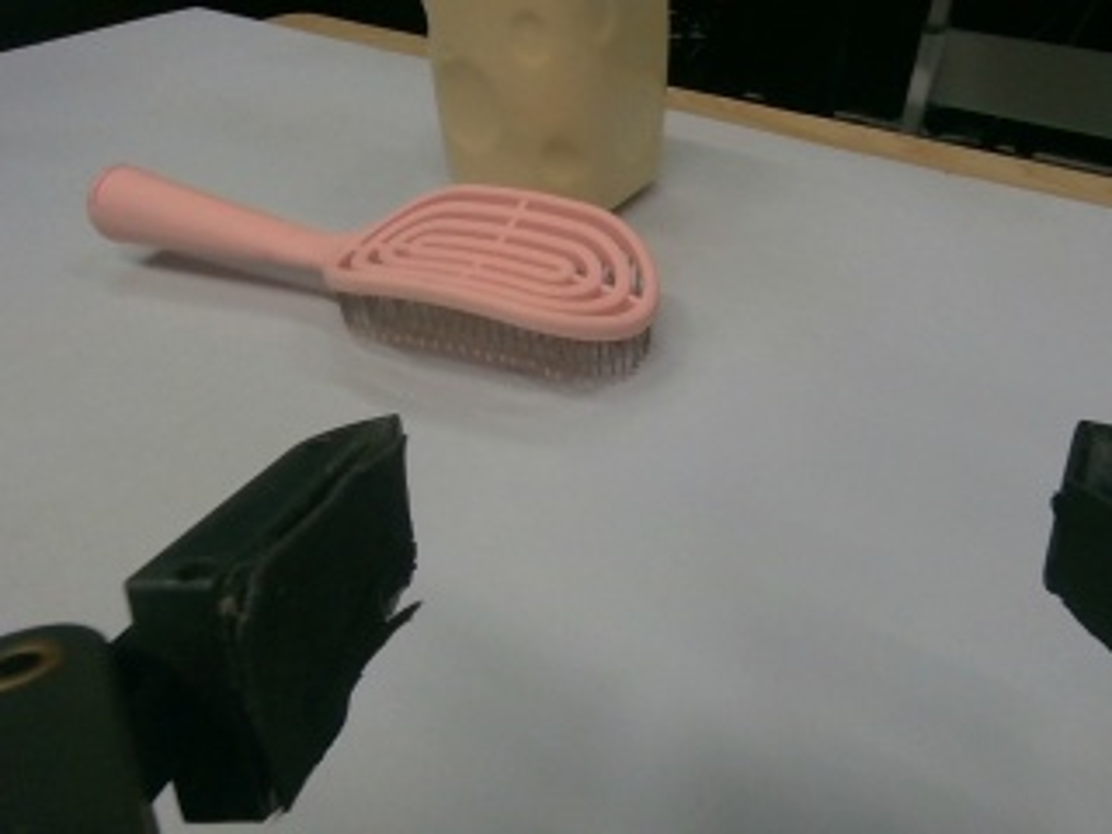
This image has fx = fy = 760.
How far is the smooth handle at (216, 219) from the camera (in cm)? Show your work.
Actual span ≈ 2.3 cm
Opposite edges: (204, 255), (223, 199)
Span in the image = √((223 − 204)² + (255 − 199)²) = 59 px
Distance = focal length × actual span / span in the image = 760 × 2.3 / 59 = 29.6 cm
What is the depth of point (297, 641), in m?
0.07
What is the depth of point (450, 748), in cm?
16.4
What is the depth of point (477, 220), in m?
0.27
